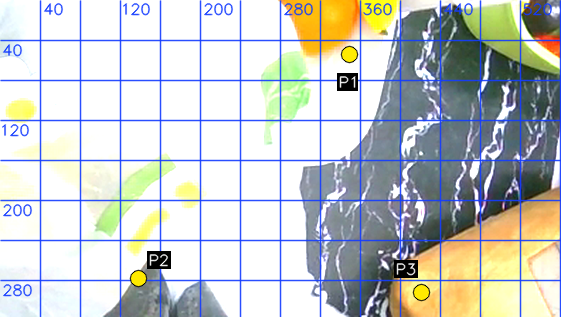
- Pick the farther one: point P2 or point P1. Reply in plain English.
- My answer is point P1.
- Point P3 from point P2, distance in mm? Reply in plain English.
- Roughly 521 mm.
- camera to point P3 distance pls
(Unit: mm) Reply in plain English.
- 607 mm.
